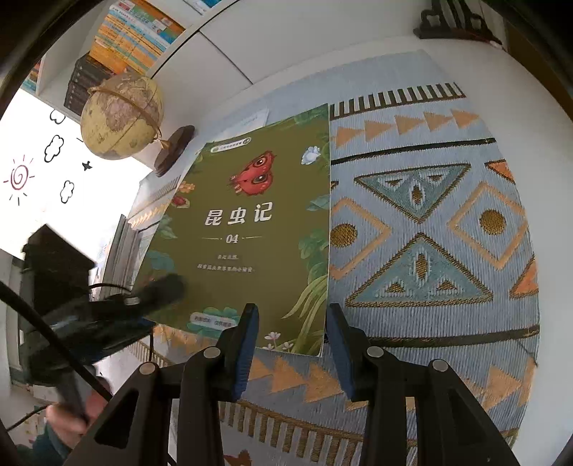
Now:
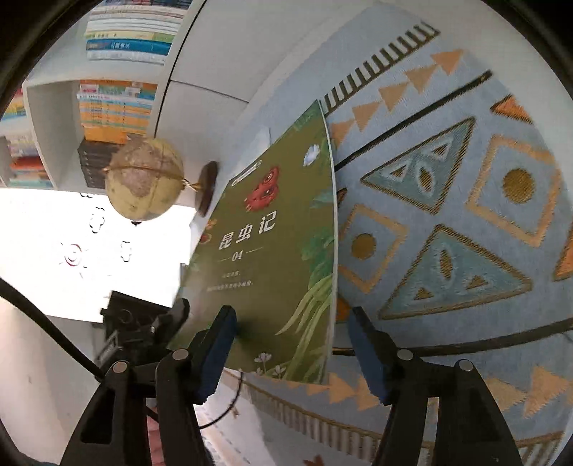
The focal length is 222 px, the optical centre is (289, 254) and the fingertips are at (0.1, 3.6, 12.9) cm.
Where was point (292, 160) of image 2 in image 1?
[288, 153]
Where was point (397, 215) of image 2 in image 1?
[384, 216]
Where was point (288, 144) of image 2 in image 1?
[285, 133]
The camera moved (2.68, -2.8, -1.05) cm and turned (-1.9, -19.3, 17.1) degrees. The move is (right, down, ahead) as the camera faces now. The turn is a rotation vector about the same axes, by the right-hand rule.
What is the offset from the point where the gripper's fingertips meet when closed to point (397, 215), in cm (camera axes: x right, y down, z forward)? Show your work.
In image 1: (384, 216)
Lens distortion: large, but it mostly cancels out here
With the camera's turn undone = (384, 216) rotated by (1.9, 19.3, -17.1) degrees = (470, 153)
Shift in x = 470 − 397 = 73 px
Pixels from centre = 470 − 289 = 181 px
Depth = (focal length × move right − pixels from centre × move ahead) / shift = (222 × 2.68 − 181 × (-1.05)) / 73 = (594.96 − (-190.05)) / 73 = 785.01 / 73 = 10.8 cm
Right of the camera ≈ 5.8 cm
Down from the camera ≈ -2.1 cm
Offset = (right, down, depth) − fingertips = (5.8, -2.1, 10.8) − (0.1, 3.6, 12.9) = (5.7, -5.7, -2.1) cm
Would the fingertips close on that exact spot? no
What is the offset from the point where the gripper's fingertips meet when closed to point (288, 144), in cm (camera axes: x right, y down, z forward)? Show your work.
In image 1: (285, 133)
Lens distortion: too large to triangulate
Depth by eye ≈ 19.7 cm
Right of the camera ≈ -0.1 cm
Down from the camera ≈ -10.7 cm
Offset = (right, down, depth) − fingertips = (-0.1, -10.7, 19.7) − (0.1, 3.6, 12.9) = (-0.2, -14.3, 6.8) cm
Would the fingertips close on that exact spot? no
